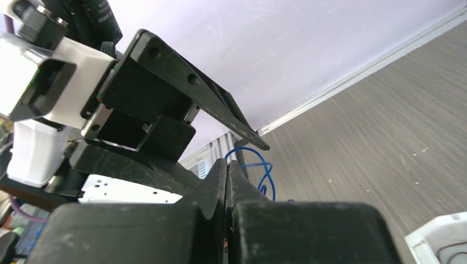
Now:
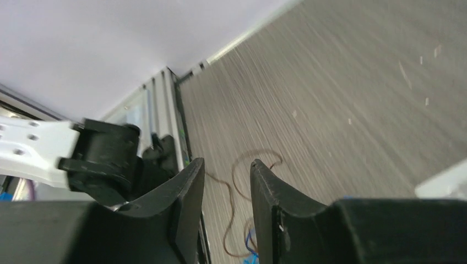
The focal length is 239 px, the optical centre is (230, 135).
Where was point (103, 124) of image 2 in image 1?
moved
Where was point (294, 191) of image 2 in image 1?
on the gripper
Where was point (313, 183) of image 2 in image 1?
hidden
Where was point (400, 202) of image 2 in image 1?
on the gripper
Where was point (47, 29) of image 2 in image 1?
hidden
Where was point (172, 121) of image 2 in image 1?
hidden
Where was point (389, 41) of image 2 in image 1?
[394, 138]
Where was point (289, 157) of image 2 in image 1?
hidden
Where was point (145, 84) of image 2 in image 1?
[211, 142]
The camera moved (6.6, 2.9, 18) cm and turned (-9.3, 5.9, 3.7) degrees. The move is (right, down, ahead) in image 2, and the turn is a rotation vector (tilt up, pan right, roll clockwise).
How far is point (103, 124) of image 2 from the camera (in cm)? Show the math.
Same point in image 1: it moved, so can't triangulate
Depth ≈ 28.1 cm
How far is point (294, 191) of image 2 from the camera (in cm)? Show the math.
Same point in image 1: it moves with the camera, so can't triangulate
Depth ≈ 9.2 cm
